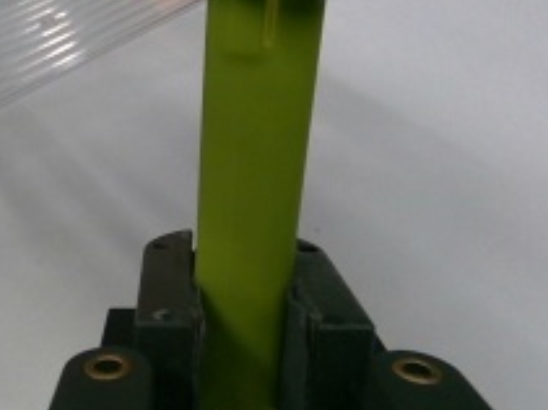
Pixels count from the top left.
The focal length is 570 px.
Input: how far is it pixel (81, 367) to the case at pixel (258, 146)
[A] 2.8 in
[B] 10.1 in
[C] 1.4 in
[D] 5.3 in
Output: C
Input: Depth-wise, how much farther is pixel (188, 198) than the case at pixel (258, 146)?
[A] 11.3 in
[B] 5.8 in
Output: B
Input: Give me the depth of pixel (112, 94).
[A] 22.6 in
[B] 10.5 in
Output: B
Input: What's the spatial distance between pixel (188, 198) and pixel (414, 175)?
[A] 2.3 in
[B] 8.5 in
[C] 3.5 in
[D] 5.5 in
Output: C
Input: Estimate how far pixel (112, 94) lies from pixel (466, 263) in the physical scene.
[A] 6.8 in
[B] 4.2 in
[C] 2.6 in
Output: A
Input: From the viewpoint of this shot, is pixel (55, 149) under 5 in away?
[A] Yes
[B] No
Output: B
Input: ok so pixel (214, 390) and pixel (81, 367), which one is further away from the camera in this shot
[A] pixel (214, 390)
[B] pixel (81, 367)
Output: A
